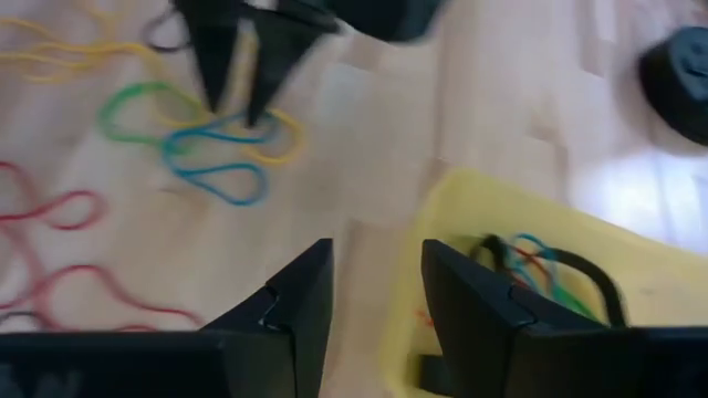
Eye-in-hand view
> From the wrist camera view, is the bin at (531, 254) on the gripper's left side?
No.
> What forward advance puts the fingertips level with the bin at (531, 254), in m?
Roughly 0.116 meters.
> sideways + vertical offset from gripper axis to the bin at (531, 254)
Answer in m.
Right: 0.109 meters, down: 0.064 meters.
